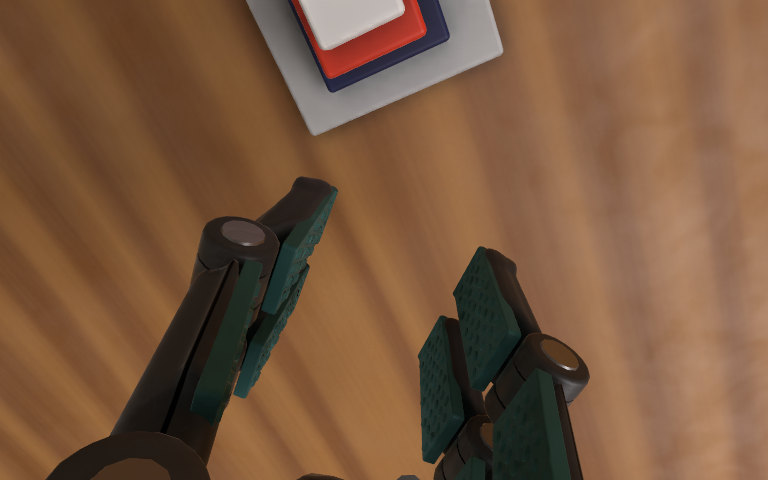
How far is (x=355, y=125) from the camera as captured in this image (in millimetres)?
200

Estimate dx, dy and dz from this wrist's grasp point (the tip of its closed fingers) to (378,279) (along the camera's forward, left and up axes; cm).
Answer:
(9.9, 0.1, -0.1)

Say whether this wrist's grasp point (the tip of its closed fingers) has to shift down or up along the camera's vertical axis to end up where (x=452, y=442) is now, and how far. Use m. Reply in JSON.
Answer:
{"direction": "down", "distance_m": 0.038}

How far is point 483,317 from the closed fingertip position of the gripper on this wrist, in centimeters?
3.4

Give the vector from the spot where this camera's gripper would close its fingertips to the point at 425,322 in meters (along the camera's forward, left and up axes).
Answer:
(0.109, -0.026, -0.026)

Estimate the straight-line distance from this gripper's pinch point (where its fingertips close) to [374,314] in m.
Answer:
0.111

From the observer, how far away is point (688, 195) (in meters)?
0.202

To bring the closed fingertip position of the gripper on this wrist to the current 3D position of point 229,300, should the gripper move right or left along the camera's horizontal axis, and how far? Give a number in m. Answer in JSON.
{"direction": "left", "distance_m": 0.024}

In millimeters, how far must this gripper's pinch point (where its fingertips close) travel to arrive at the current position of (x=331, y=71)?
78

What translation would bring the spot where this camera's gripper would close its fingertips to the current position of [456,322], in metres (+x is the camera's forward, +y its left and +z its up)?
(0.016, -0.028, -0.008)

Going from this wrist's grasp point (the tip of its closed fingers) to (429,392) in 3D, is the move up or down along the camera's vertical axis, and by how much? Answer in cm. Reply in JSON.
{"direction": "down", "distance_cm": 2.7}

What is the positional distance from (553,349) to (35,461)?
40.0 cm

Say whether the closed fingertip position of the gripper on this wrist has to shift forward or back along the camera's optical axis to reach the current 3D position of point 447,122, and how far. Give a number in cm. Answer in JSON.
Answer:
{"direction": "forward", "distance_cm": 6.2}

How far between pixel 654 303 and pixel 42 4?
0.325m

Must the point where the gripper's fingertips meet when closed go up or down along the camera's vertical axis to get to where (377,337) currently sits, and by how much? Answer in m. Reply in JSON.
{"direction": "down", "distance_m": 0.036}

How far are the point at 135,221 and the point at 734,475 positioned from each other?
0.394m

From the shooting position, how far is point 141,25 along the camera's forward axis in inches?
7.43

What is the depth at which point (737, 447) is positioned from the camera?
265 millimetres

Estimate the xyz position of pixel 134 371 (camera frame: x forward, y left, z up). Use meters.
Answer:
(0.276, 0.160, -0.084)

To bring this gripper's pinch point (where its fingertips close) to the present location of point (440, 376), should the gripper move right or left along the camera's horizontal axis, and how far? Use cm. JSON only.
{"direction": "right", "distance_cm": 1.9}
